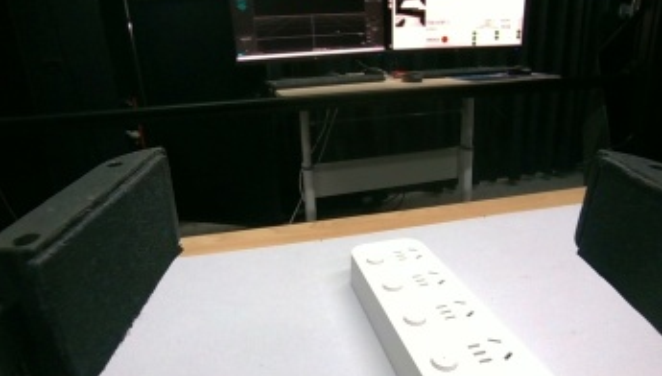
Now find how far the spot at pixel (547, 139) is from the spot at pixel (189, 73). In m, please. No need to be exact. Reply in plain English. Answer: ~2.3 m
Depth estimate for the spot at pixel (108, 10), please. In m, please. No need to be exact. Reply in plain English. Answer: The camera is 1.8 m from the spot at pixel (108, 10).
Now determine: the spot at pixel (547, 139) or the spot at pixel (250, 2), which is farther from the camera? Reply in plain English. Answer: The spot at pixel (547, 139) is the farther one.
